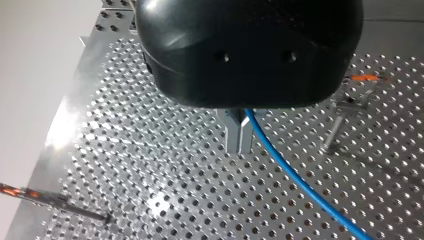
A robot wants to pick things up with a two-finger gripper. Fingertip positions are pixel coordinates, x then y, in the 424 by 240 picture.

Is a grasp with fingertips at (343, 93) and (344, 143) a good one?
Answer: Yes

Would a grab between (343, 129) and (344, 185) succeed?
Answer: No

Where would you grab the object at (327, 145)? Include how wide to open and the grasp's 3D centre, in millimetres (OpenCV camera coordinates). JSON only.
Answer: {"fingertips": [[321, 113], [365, 122]], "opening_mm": 44, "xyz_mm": [132, -12, 316]}

